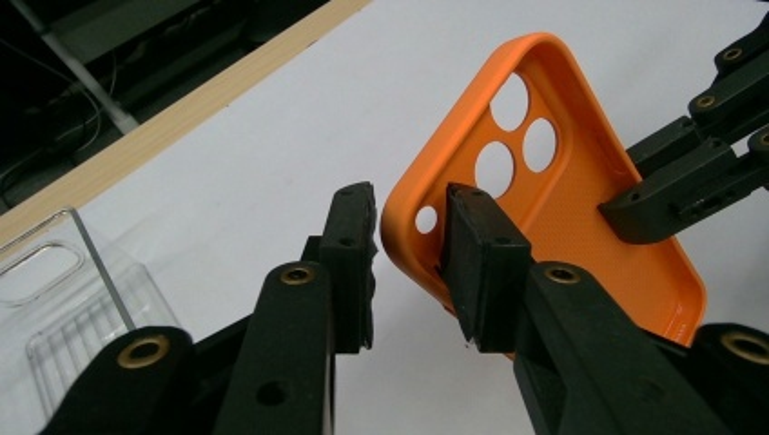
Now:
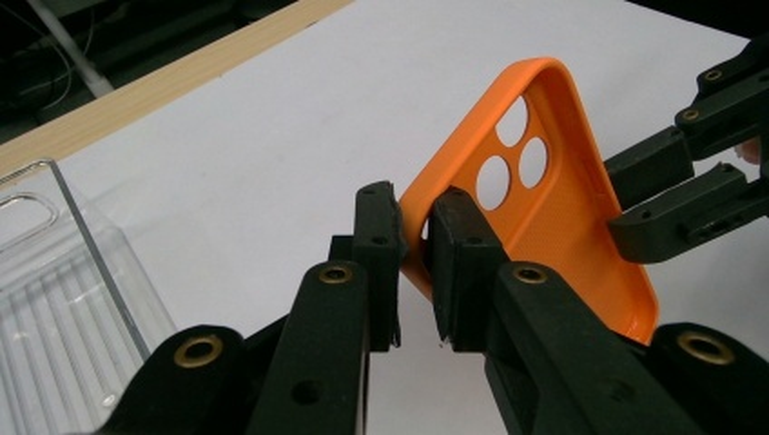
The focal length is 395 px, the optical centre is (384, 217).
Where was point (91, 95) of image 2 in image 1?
[119, 132]
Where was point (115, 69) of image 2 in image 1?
[140, 105]
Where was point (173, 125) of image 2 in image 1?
[186, 159]
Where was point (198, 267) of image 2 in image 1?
[218, 296]
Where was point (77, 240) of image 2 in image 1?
[104, 279]
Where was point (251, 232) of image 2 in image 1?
[266, 258]
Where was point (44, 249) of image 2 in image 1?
[76, 290]
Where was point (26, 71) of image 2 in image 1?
[60, 117]
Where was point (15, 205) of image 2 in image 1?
[44, 254]
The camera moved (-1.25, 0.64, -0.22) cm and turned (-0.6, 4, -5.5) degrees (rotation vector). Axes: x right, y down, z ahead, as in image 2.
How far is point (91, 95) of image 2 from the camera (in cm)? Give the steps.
In image 1: (119, 132)
Lens distortion: small
With the camera's turn undone = (119, 132) rotated by (0.6, -4, 5.5) degrees = (87, 95)
Disparity in x = 87 - 91 = -4 px, too small to triangulate
Depth ~ 141.5 cm
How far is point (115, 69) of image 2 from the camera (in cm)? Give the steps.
In image 1: (140, 105)
Lens distortion: small
With the camera's turn undone = (140, 105) rotated by (0.6, -4, 5.5) degrees = (112, 70)
Disparity in x = 112 - 115 = -3 px, too small to triangulate
Depth ~ 150.0 cm
